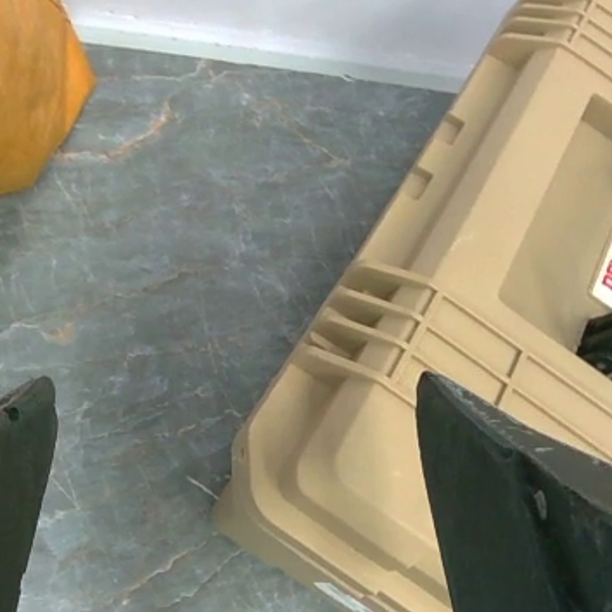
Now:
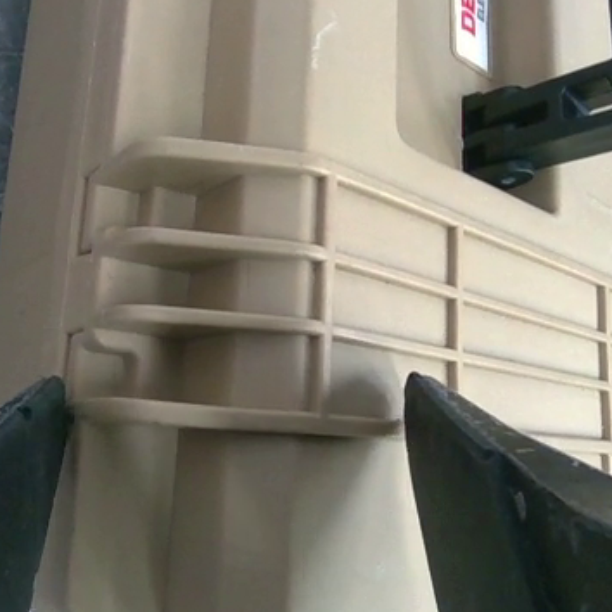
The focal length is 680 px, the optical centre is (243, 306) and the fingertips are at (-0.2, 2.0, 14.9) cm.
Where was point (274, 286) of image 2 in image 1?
[393, 325]
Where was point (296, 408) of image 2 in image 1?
[382, 372]
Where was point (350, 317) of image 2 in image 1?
[428, 354]
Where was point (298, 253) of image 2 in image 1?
[408, 314]
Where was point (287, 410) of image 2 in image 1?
[377, 371]
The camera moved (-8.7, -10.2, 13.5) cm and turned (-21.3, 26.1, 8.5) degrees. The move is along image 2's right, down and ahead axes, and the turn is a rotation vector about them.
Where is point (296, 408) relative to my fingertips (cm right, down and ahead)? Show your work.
Same point in image 1: (382, 372)
Lens distortion: small
With the camera's turn undone = (382, 372) rotated by (21.3, -26.1, -8.5) degrees = (52, 111)
Parallax in y = 111 − 408 = -297 px
Pixels from centre = 111 − 306 = -195 px
Depth = (focal length × move down − pixels from centre × move ahead) / parallax = (680 × (-10.2) − (-195) × 13.5) / (-297) = (-6936 − (-2632.5)) / (-297) = -4303.5 / (-297) = 14.5 cm
Right of the camera = (x − centre x) × depth / focal length = (296 − 243) × 14.5 / 680 = 1.1 cm
Down from the camera = (y − centre y) × depth / focal length = (408 − 306) × 14.5 / 680 = 2.2 cm
From the fingertips = (right, down, depth) − fingertips = (1.1, 2.2, 14.5) − (-0.2, 2.0, 14.9) = (1.3, 0.2, -0.4) cm
Between the fingers? yes
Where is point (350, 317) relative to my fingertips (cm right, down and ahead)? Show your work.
Same point in image 1: (428, 354)
Lens distortion: small
With the camera's turn undone = (428, 354) rotated by (21.3, -26.1, -8.5) degrees = (96, 87)
Parallax in x = 96 − 350 = -254 px
Pixels from centre = 96 − 243 = -147 px
Depth = (focal length × move right − pixels from centre × move ahead) / parallax = (680 × (-8.7) − (-147) × 13.5) / (-254) = (-5916 − (-1984.5)) / (-254) = -3931.5 / (-254) = 15.5 cm
Right of the camera = (x − centre x) × depth / focal length = (350 − 243) × 15.5 / 680 = 2.4 cm
Down from the camera = (y − centre y) × depth / focal length = (317 − 306) × 15.5 / 680 = 0.3 cm
From the fingertips = (right, down, depth) − fingertips = (2.4, 0.3, 15.5) − (-0.2, 2.0, 14.9) = (2.6, -1.7, 0.6) cm
Between the fingers? no
